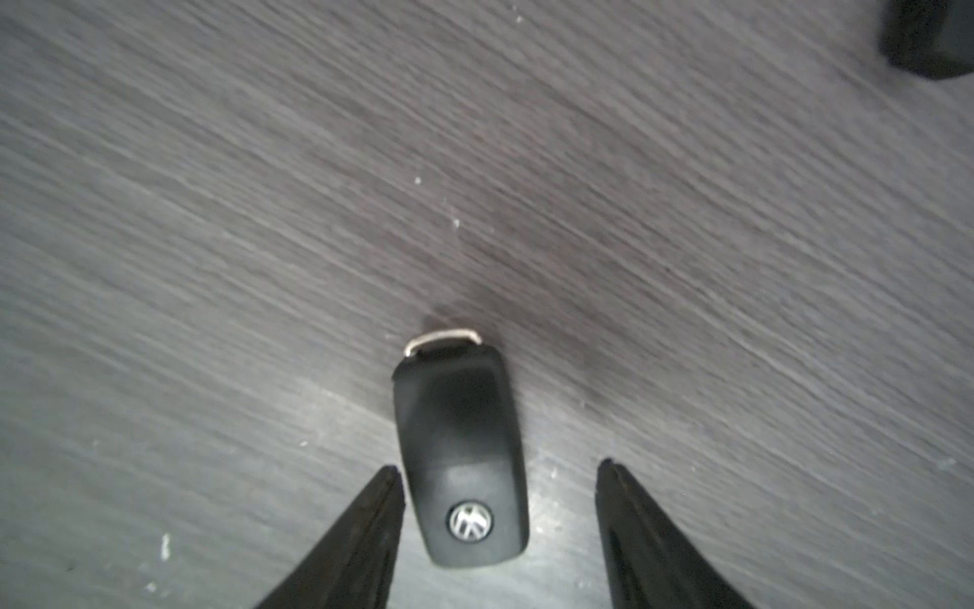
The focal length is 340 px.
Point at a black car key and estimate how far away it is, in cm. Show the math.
Position in the image: (451, 385)
Edge pixels: (403, 458), (520, 438)
Span in the image = √((520 - 403)² + (458 - 438)²) = 119 px
Physical span ≈ 3.2 cm
Distance = focal length · physical span / span in the image = 340 · 3.2 / 119 = 9.1 cm
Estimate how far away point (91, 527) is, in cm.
11.2
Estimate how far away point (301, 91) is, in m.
0.089
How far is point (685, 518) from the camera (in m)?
0.119
